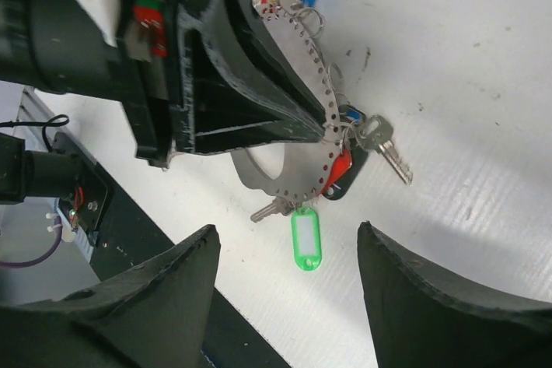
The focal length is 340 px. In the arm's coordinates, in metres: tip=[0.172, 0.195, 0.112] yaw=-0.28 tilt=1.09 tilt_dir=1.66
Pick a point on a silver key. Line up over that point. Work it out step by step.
Silver key: at (378, 140)
Spot straight below the gripper: (372, 226)
Gap right in the image ≈ 0.006 m
Gap up in the image ≈ 0.058 m
Image right, in the arm's axes = (cos(yaw), sin(yaw)) = (cos(-0.28), sin(-0.28)) = (0.961, -0.276)
Image up, in the arm's axes = (-sin(yaw), cos(yaw)) = (0.276, 0.961)
Move = gap right · image right + gap up · image up = 0.006 · (0.961, -0.276) + 0.058 · (0.276, 0.961) = (0.022, 0.054) m
New position = tip + move = (0.172, 0.195) + (0.022, 0.054) = (0.194, 0.249) m
Length of the move = √(0.022² + 0.054²) = 0.058 m
Already lined up (within 0.02 m)? 0.058 ≥ 0.02, so no
